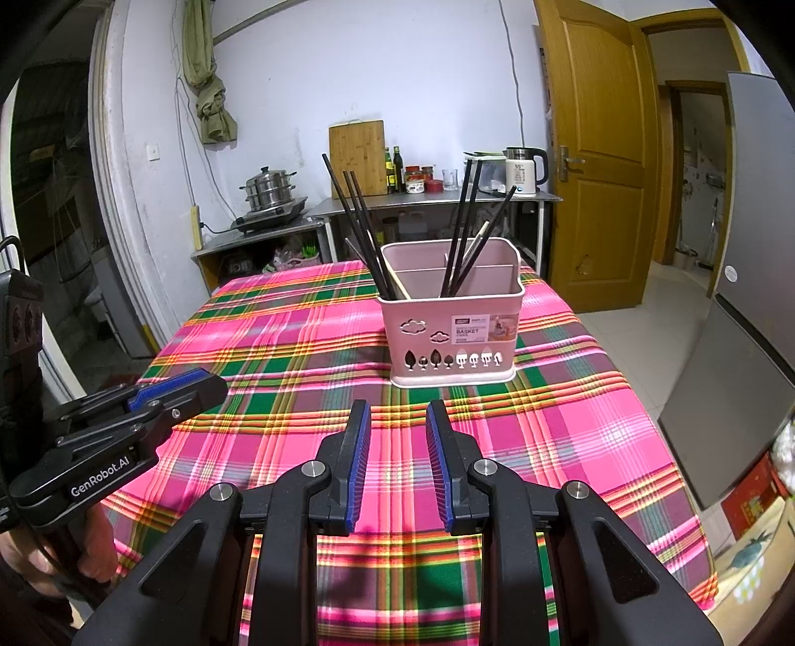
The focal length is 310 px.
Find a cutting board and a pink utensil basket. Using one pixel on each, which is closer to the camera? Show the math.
Cutting board: at (357, 146), depth: about 144.1 cm
Pink utensil basket: at (462, 339), depth: about 31.2 cm
Comparison: 31.2 < 144.1
Closer: pink utensil basket
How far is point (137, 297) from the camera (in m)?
1.072
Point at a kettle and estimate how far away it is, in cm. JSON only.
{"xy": [520, 167], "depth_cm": 113.6}
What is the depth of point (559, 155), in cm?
115.4
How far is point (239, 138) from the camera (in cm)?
139.0
